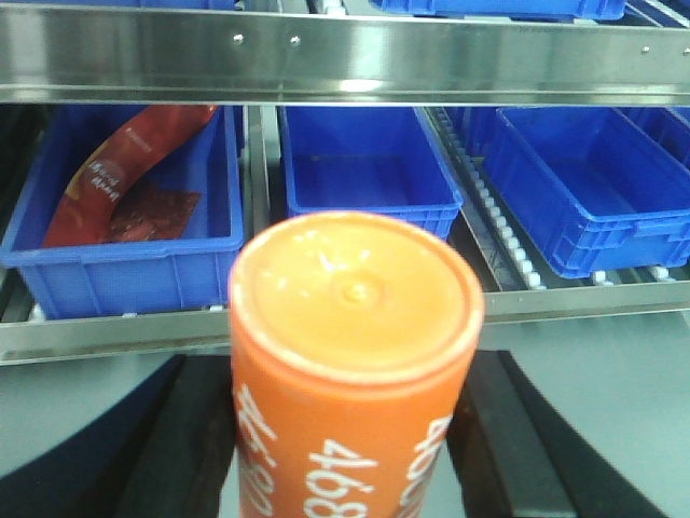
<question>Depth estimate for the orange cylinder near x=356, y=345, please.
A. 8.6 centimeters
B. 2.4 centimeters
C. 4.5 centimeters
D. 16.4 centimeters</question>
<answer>A</answer>
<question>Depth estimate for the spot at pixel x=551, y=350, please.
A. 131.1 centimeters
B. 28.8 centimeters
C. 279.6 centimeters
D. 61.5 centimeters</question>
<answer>A</answer>
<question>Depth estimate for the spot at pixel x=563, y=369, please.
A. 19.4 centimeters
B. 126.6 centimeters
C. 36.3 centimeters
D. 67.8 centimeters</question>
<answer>B</answer>
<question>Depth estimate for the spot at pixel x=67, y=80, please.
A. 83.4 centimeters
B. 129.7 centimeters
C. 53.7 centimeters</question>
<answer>C</answer>
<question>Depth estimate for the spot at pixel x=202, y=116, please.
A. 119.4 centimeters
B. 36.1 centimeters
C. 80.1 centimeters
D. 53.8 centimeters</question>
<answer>A</answer>
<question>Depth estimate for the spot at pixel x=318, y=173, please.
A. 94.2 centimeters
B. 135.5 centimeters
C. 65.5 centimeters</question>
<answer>B</answer>
